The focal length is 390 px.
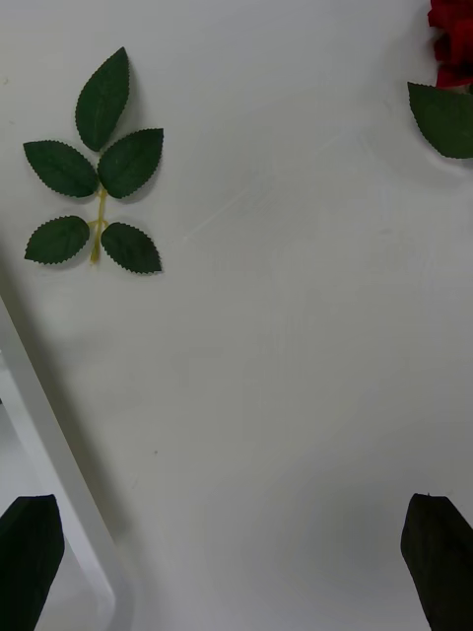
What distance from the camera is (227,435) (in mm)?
278

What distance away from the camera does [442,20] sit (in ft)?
0.805

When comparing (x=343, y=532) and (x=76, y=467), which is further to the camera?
(x=343, y=532)

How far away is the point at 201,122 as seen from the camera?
273mm

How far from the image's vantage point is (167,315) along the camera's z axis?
276mm

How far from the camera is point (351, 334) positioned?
0.277m

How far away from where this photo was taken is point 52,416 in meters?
0.250

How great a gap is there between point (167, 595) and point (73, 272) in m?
0.245

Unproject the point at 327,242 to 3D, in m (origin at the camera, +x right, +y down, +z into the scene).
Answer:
(0.066, -0.053, 0.276)

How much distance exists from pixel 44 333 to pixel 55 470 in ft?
0.311

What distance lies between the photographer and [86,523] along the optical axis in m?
0.242

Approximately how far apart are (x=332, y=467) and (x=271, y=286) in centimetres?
13.9

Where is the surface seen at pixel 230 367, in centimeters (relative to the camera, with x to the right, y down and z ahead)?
(-0.3, 3.7, 27.7)

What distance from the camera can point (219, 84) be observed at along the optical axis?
0.273m

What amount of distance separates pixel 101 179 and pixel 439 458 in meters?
0.314

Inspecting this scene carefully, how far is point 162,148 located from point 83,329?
0.462 ft

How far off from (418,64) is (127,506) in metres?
0.381

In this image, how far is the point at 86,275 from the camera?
0.901ft

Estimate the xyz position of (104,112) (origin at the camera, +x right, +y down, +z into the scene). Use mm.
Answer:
(-90, -142, 267)

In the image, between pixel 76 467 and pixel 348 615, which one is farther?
pixel 348 615
